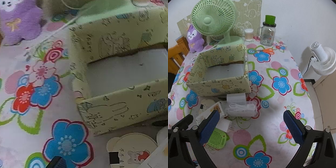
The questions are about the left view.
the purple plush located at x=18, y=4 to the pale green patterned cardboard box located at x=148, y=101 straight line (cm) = 41.0
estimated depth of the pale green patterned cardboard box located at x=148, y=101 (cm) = 18.4
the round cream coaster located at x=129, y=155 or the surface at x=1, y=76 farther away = surface at x=1, y=76
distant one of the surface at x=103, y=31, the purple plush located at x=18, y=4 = purple plush located at x=18, y=4
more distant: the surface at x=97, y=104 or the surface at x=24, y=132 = surface at x=24, y=132
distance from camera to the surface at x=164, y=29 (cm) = 27.6
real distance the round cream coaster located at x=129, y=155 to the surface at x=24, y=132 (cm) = 19.2
